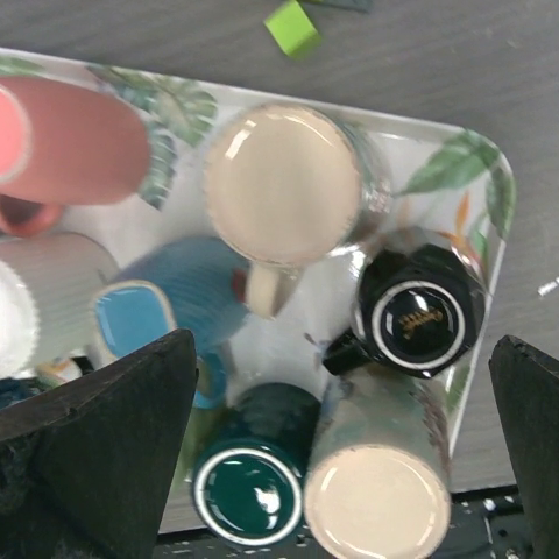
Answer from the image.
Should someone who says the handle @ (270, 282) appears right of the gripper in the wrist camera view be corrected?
Yes
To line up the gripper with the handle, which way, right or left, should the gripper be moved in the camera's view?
Left
